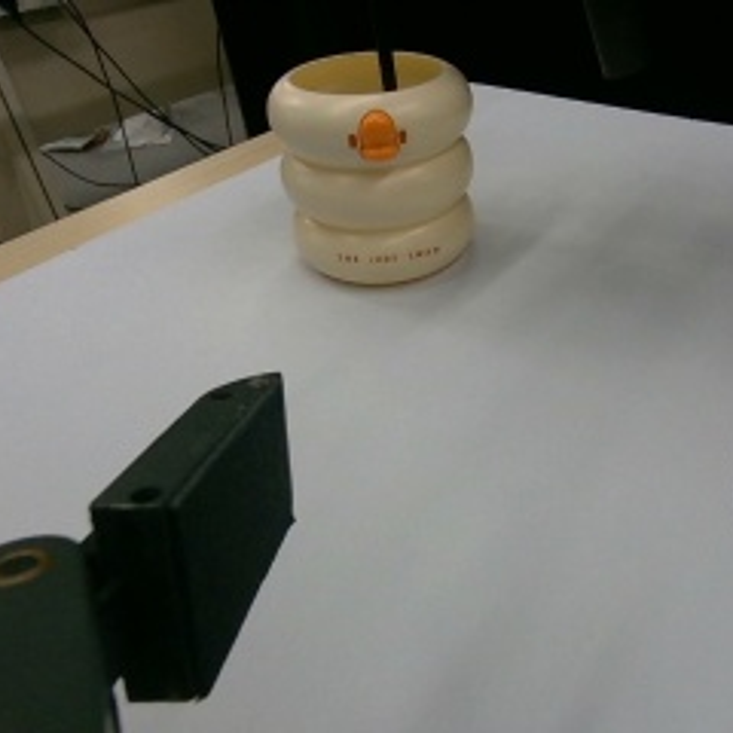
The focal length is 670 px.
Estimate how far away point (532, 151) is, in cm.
51.0
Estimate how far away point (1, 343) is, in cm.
32.7
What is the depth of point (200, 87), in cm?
155.8
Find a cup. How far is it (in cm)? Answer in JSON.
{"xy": [377, 160], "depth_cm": 30.4}
